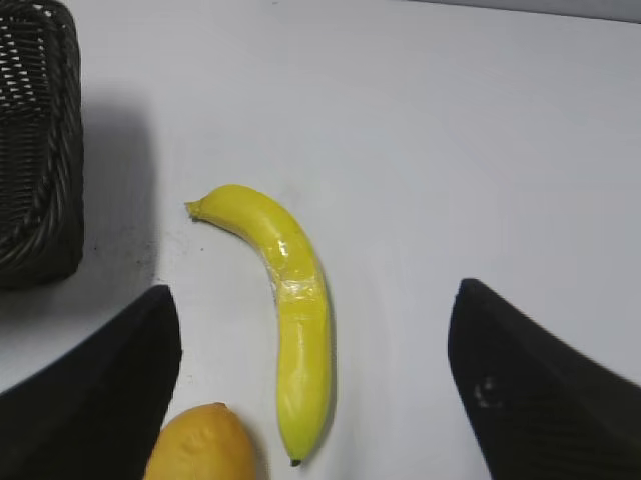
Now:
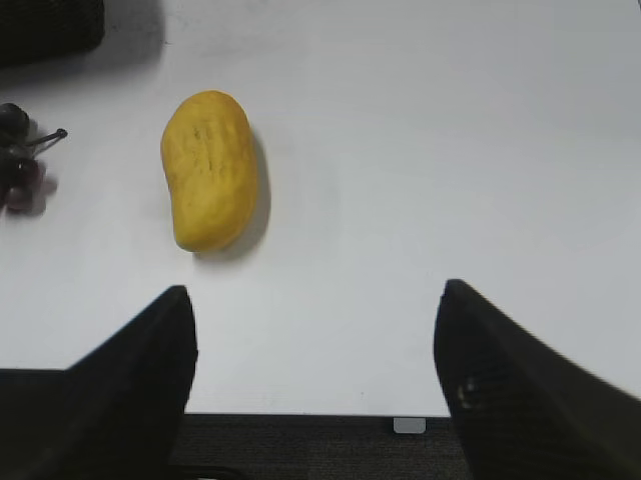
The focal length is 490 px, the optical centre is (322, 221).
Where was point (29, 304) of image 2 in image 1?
out of view
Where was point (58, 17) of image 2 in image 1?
[18, 277]
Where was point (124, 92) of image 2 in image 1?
hidden
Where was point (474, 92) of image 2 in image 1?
hidden
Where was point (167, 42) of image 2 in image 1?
[160, 277]
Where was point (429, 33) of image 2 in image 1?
hidden
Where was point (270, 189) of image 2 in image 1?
out of view
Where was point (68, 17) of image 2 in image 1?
[32, 274]
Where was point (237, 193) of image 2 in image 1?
out of view
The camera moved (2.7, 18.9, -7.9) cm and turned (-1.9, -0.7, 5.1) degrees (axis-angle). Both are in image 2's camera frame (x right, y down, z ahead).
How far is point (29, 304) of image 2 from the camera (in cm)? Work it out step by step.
Same point in image 1: out of view, so can't triangulate
Depth by eye ≈ 33.2 cm
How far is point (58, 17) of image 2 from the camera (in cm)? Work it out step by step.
Same point in image 1: (18, 277)
Lens distortion: small
Without the rotation = (18, 277) rotated by (1.9, 0.7, -5.1) degrees = (33, 286)
Parallax in y = 286 - 17 = 269 px
Pixels from centre = 286 - 221 = 65 px
Depth = (focal length * move down - pixels from centre * move ahead) / parallax = (490 * 18.9 - 65 * (-7.9)) / 269 = (9261 - (-513.5)) / 269 = 9774.5 / 269 = 36.3 cm
